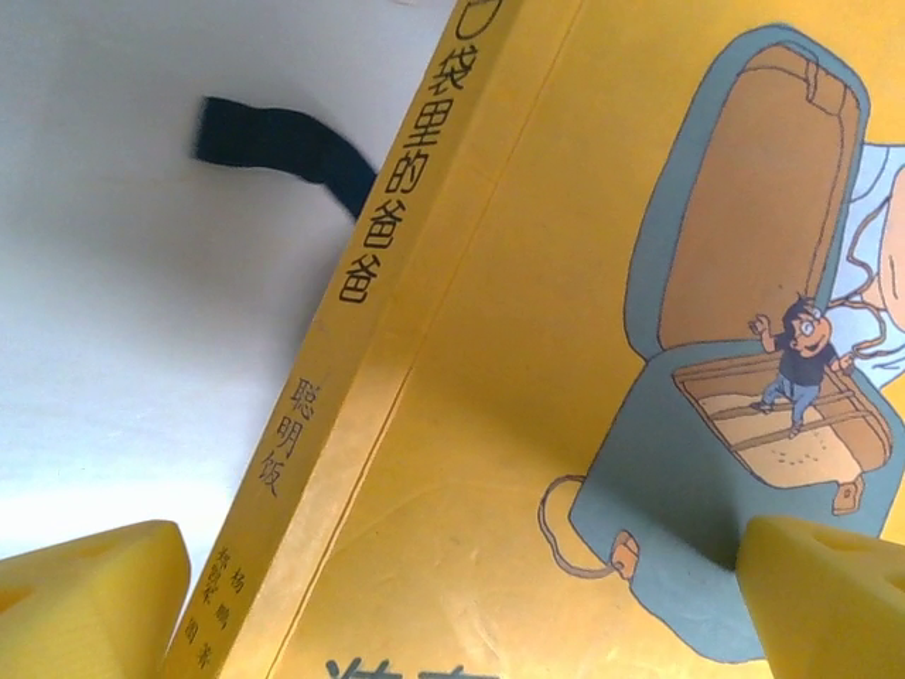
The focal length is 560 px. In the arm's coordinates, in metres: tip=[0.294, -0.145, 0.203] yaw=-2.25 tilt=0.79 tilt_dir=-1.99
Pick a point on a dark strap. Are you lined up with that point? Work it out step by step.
Dark strap: pixel (283, 142)
Where the gripper would land, going straight down: (463, 542)
Gap right in the picture ≈ 0.068 m, after correcting for the viewing angle (in raw pixels, the point is left of the landing spot)
Gap up in the picture ≈ 0.074 m
Picture right, in the arm's axes = (cos(yaw), sin(yaw)) = (cos(-2.25), sin(-2.25)) = (-0.628, -0.778)
Picture up, in the arm's axes = (-sin(yaw), cos(yaw)) = (0.778, -0.628)
Move = gap right × picture right + gap up × picture up = 0.068 × (-0.628, -0.778) + 0.074 × (0.778, -0.628) = (0.015, -0.099) m
New position = tip + move = (0.294, -0.145) + (0.015, -0.099) = (0.309, -0.244) m
Length of the move = √(0.015² + (-0.099)²) = 0.100 m
Lined up (within 0.02 m)? 0.100 ≥ 0.02, so no
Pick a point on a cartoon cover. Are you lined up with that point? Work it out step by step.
Cartoon cover: pixel (566, 425)
Where the gripper would land, going straight down: (463, 542)
Gap right in the picture ≈ 0.015 m
Gap up in the picture ≈ 0.020 m
Picture right, in the arm's axes = (cos(yaw), sin(yaw)) = (cos(-2.25), sin(-2.25)) = (-0.628, -0.778)
Picture up, in the arm's axes = (-sin(yaw), cos(yaw)) = (0.778, -0.628)
Move = gap right × picture right + gap up × picture up = 0.015 × (-0.628, -0.778) + 0.020 × (0.778, -0.628) = (0.006, -0.024) m
New position = tip + move = (0.294, -0.145) + (0.006, -0.024) = (0.300, -0.169) m
Length of the move = √(0.006² + (-0.024)²) = 0.025 m
Lined up (within 0.02 m)? 0.025 ≥ 0.02, so no
